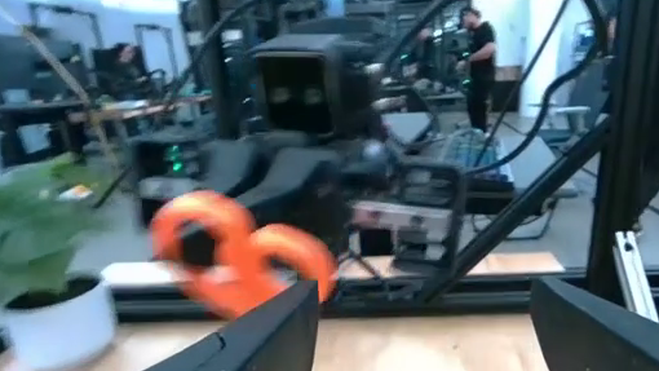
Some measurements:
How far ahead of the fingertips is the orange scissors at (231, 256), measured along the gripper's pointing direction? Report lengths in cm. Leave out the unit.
2.0
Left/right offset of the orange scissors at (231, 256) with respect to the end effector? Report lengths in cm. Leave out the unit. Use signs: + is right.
-5.7
